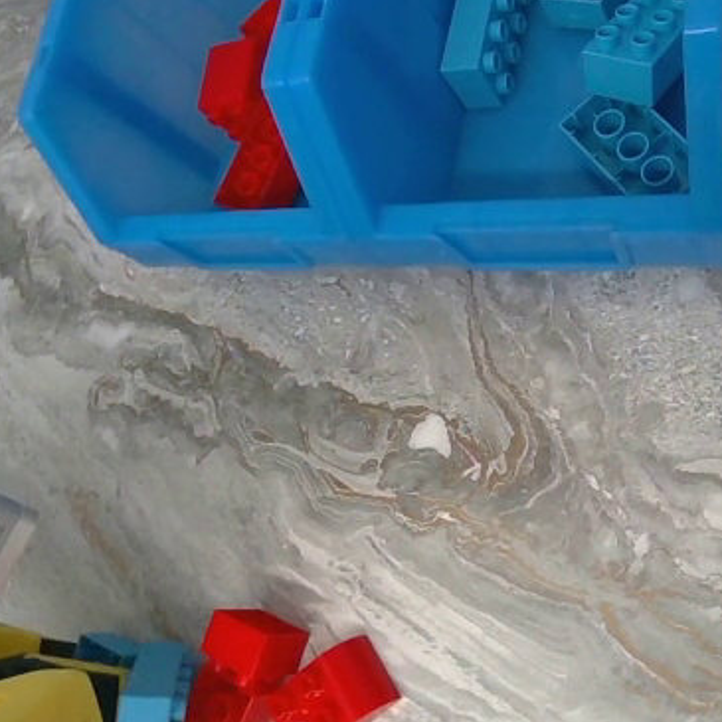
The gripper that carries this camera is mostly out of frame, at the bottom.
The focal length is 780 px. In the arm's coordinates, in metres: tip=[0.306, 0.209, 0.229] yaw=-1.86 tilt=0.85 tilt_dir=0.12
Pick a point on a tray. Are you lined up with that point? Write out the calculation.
Tray: at (430, 232)
Where the gripper would land if lowered straight down: (720, 667)
Offset right in the image: about -0.084 m
Offset up in the image: about 0.167 m
Image right, in the arm's axes = (cos(yaw), sin(yaw)) = (cos(-1.86), sin(-1.86)) = (-0.285, -0.958)
Image up, in the arm's axes = (-sin(yaw), cos(yaw)) = (0.958, -0.285)
Move = offset right * image right + offset up * image up = -0.084 * (-0.285, -0.958) + 0.167 * (0.958, -0.285) = (0.184, 0.033) m
Goal = tip + move = (0.306, 0.209) + (0.184, 0.033) = (0.490, 0.242) m
Distance to move = sqrt(0.184^2 + 0.033^2) = 0.187 m
Lined up (within 0.02 m)? 0.187 >= 0.02, so no
